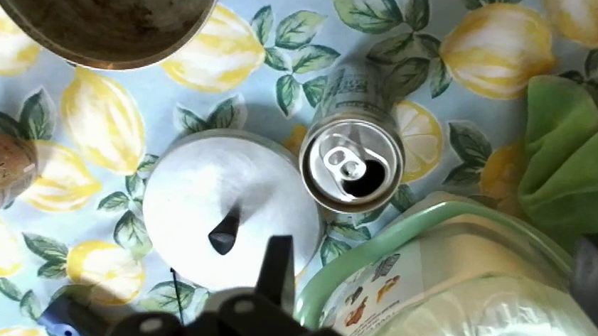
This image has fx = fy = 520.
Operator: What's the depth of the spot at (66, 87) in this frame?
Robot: 44.4 centimeters
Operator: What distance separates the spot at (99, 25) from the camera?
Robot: 41.2 centimeters
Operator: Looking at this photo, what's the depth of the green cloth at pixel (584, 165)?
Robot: 36.0 centimeters
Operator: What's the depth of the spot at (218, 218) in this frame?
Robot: 44.0 centimeters
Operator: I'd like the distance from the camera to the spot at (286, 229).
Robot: 43.8 centimeters
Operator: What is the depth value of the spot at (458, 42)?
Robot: 38.3 centimeters
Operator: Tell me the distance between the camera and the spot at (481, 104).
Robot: 39.7 centimeters
